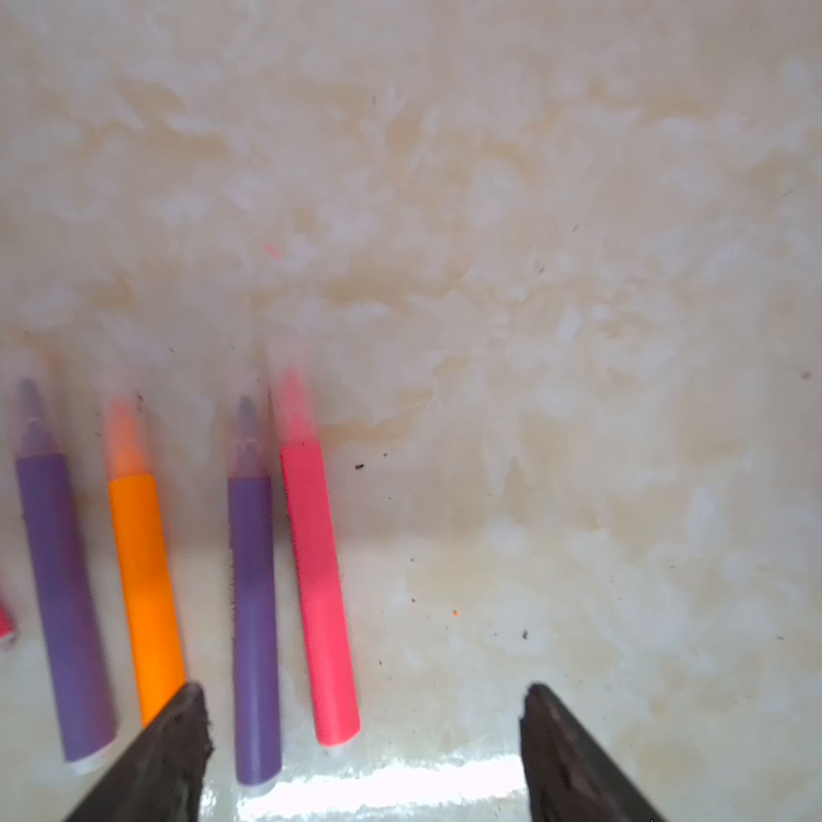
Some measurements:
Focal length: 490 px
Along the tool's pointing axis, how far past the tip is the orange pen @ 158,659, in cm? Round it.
5cm
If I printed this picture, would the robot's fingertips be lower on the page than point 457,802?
no
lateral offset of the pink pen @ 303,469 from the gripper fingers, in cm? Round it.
left: 2cm
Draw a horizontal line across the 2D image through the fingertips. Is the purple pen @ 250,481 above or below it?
above
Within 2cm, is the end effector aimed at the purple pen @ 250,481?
no
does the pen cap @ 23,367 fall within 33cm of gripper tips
yes
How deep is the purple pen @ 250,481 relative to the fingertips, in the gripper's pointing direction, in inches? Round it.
3in
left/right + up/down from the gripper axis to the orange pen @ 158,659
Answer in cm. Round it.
left: 6cm and down: 5cm
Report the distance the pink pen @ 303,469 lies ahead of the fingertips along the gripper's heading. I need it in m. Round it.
0.08m
